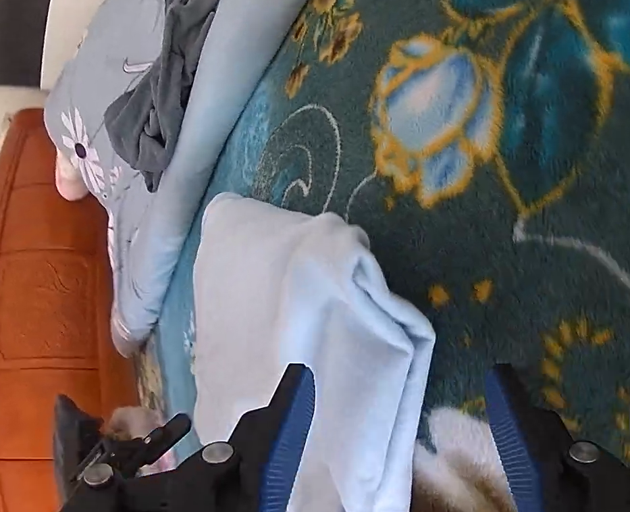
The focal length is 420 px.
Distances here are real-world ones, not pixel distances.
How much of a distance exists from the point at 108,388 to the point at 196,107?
3.374 ft

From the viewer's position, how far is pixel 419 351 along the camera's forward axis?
0.439 feet

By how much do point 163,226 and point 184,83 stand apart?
193 mm

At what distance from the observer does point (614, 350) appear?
3.17 inches

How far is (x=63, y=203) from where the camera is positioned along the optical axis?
1265 mm

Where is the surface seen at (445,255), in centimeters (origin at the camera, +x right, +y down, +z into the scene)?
(4.4, 0.0, 13.7)

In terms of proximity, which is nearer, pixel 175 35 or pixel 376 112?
pixel 376 112

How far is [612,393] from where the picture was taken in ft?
0.26

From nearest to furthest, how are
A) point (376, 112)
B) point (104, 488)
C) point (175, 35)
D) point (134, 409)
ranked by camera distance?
point (104, 488)
point (376, 112)
point (175, 35)
point (134, 409)

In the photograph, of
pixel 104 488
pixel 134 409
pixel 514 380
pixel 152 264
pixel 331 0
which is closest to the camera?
pixel 104 488

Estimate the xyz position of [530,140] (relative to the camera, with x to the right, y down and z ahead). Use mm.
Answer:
(62, -35, 107)

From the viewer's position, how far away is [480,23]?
0.413ft

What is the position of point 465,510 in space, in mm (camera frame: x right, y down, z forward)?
(49, 90, 118)

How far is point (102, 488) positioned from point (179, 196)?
408mm

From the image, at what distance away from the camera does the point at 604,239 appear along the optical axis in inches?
3.37

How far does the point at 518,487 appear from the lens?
74 millimetres

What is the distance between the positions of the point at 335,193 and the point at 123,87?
2.911 ft

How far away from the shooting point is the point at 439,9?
146 mm

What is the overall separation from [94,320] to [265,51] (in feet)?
3.75

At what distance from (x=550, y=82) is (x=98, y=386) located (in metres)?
1.29

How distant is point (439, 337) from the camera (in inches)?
5.38

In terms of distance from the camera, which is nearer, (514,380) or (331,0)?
(514,380)

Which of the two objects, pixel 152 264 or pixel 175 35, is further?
pixel 152 264
